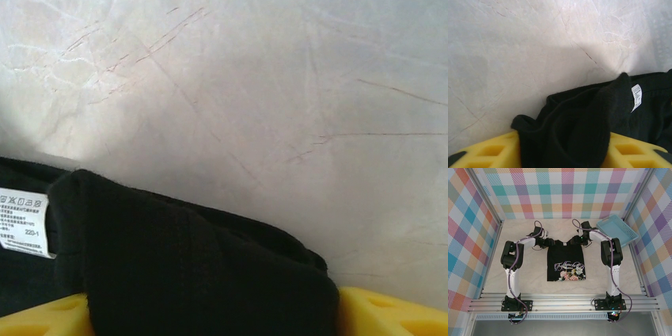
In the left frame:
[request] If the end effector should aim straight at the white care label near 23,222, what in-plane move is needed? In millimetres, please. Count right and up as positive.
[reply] -79, 6
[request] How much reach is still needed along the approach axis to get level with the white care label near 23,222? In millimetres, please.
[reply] 36
